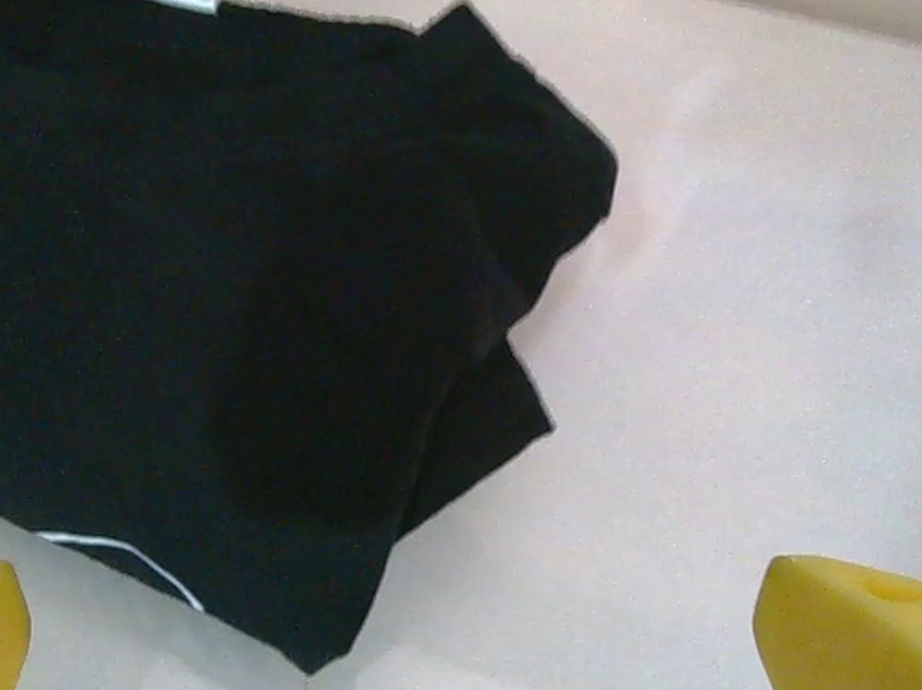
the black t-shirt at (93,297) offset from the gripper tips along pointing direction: 3 inches
